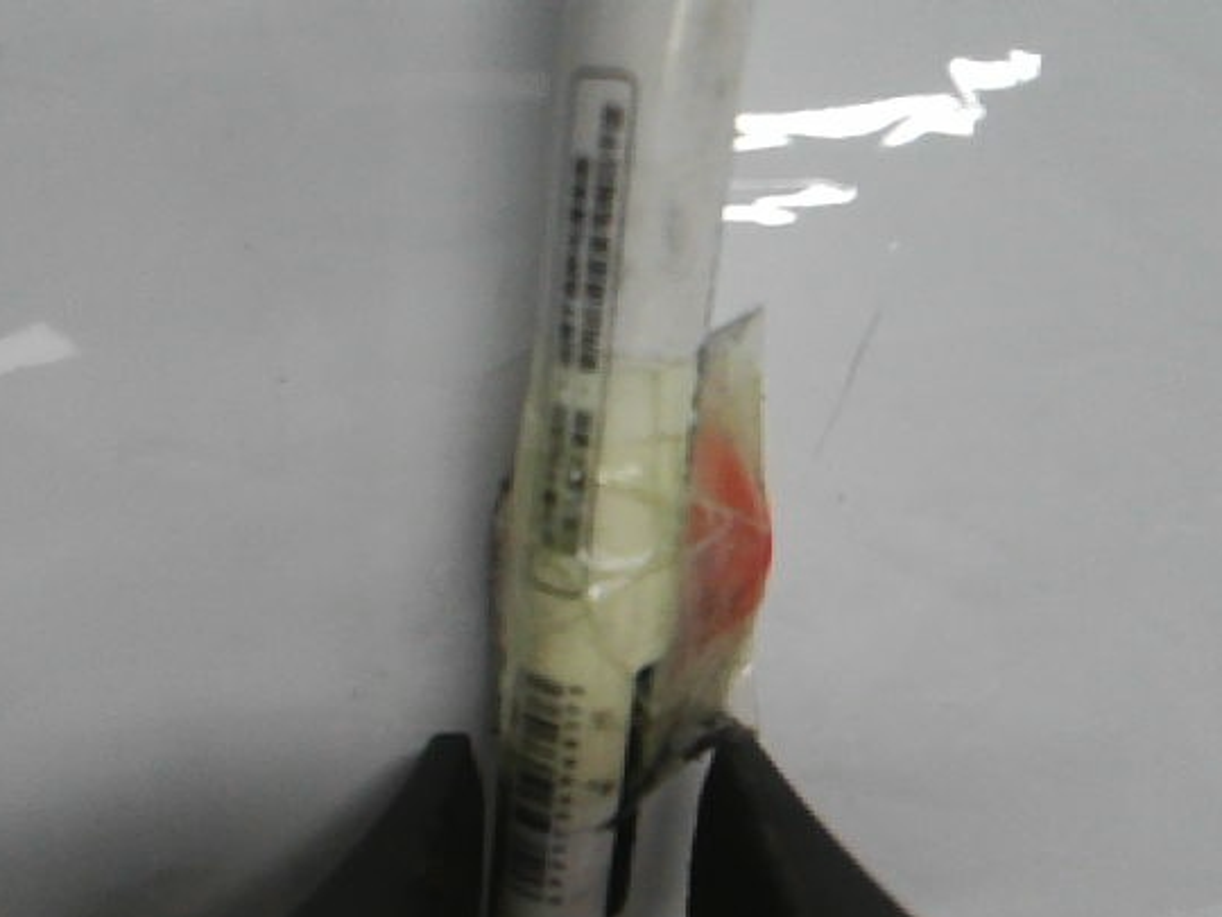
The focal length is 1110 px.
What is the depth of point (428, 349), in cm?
11.7
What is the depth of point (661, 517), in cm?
9.8
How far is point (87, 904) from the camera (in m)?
0.131
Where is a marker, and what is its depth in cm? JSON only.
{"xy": [646, 91], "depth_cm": 9.0}
